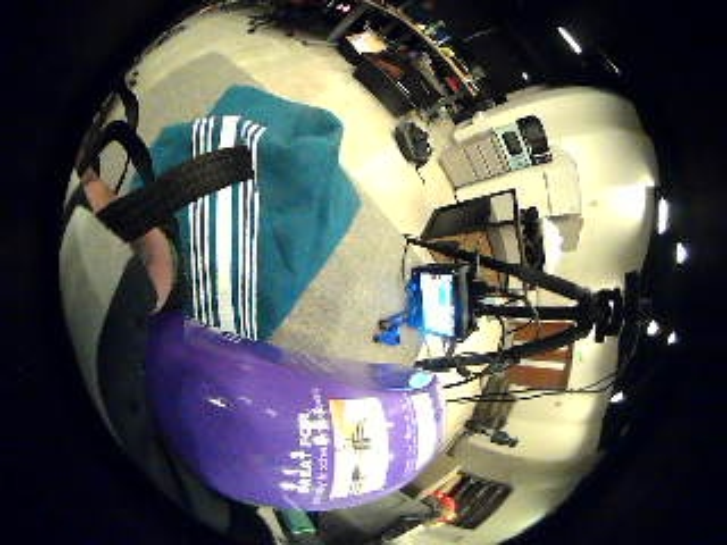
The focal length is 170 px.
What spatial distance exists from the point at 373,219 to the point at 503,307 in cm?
30.9

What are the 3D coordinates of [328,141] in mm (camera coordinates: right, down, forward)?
(-35, -104, 125)

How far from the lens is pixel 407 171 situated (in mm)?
1195

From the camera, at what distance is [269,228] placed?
0.14m

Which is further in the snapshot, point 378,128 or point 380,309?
point 378,128

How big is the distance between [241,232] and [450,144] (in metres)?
2.56

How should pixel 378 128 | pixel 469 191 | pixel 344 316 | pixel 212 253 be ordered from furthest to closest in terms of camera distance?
pixel 469 191 > pixel 378 128 > pixel 344 316 > pixel 212 253

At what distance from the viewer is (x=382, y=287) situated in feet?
0.94

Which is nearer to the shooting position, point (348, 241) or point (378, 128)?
point (348, 241)

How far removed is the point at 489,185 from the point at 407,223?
115.1 cm

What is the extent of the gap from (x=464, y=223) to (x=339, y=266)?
3.614 ft

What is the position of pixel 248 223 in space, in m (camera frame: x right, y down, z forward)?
(-0.106, -0.034, 0.129)

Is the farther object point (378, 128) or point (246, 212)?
point (378, 128)

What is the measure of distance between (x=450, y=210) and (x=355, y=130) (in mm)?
914

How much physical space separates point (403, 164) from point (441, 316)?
1.22 metres

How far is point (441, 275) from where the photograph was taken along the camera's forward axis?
274 millimetres

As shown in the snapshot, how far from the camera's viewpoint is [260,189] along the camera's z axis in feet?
0.39

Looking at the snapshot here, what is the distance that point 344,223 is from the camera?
223 millimetres

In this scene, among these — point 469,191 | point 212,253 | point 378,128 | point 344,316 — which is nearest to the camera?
point 212,253

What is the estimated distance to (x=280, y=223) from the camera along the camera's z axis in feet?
0.46

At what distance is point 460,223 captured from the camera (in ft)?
3.56

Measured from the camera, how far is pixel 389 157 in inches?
42.83

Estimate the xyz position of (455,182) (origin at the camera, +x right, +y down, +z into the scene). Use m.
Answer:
(0.949, -0.876, 1.650)
